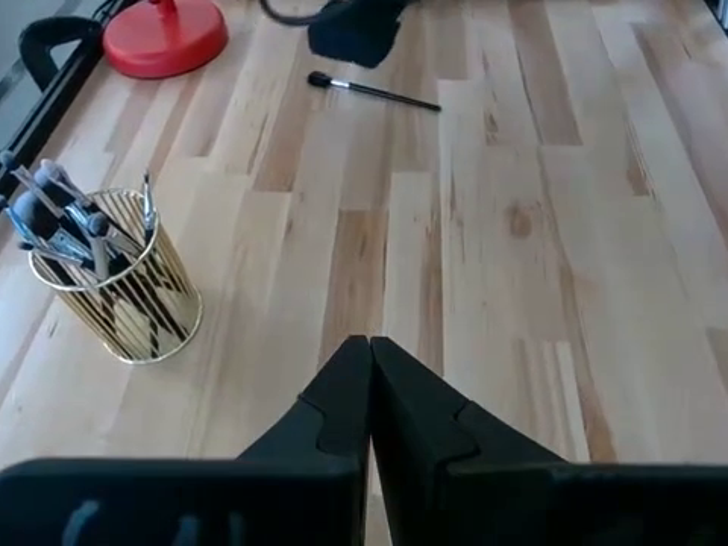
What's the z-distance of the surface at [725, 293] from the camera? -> 37.7 cm
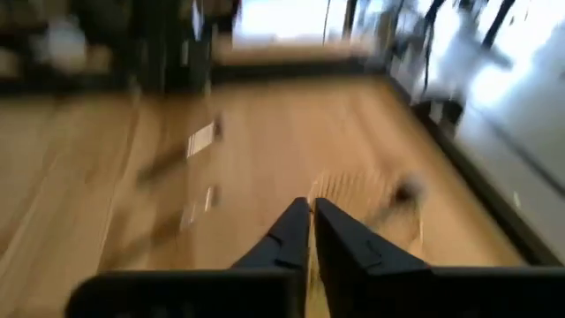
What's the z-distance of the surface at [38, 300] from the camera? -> 23.9 cm
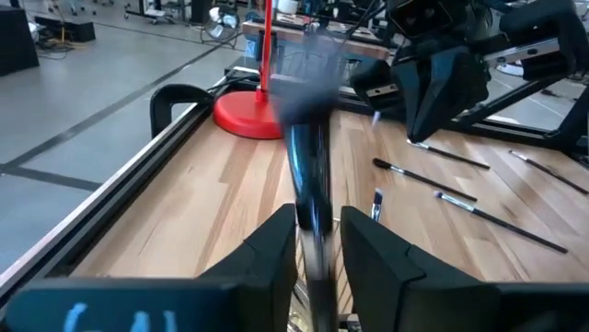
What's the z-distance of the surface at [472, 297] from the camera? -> 4.2 cm
